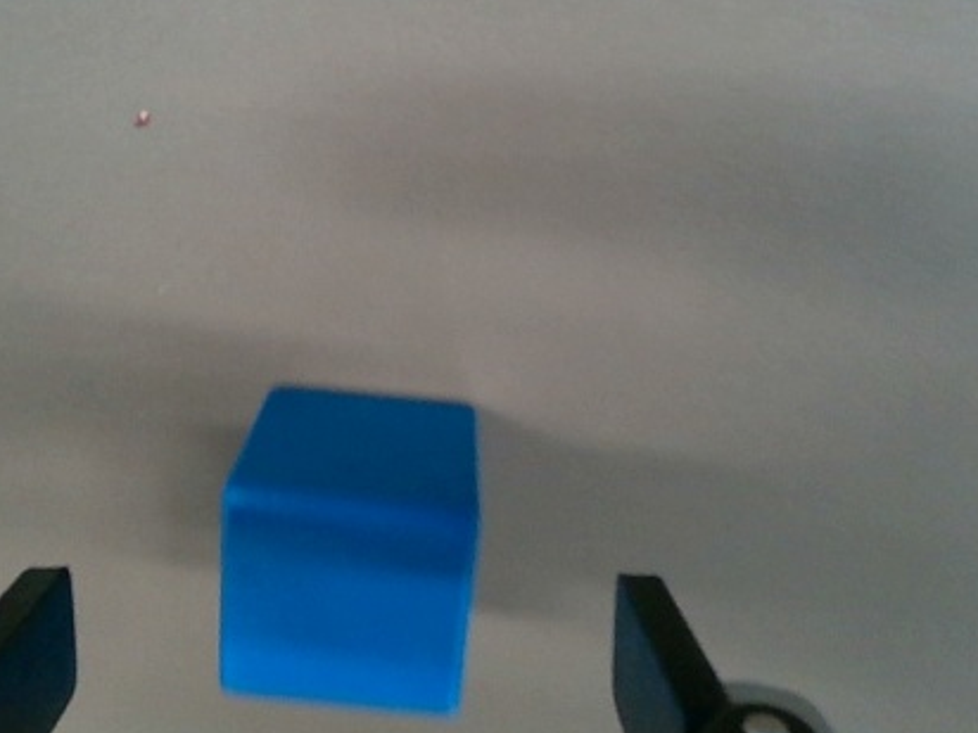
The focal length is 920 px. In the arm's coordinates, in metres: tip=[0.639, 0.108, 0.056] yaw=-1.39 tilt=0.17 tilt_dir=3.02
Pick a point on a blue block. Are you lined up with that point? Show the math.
Blue block: pixel (352, 549)
Going straight down, the gripper lands at: (360, 554)
Offset right in the picture ≈ -0.001 m
Offset up in the picture ≈ 0.000 m
Picture right, in the arm's axes = (cos(yaw), sin(yaw)) = (cos(-1.39), sin(-1.39)) = (0.180, -0.984)
Picture up, in the arm's axes = (-sin(yaw), cos(yaw)) = (0.984, 0.180)
Move = offset right × picture right + offset up × picture up = -0.001 × (0.180, -0.984) + 0.000 × (0.984, 0.180) = (0.000, 0.001) m
Target = tip + move = (0.639, 0.108) + (0.000, 0.001) = (0.639, 0.109) m
Distance to move = √(0.000² + 0.001²) = 0.001 m
Lined up (within 0.02 m)? 0.001 < 0.02, so yes
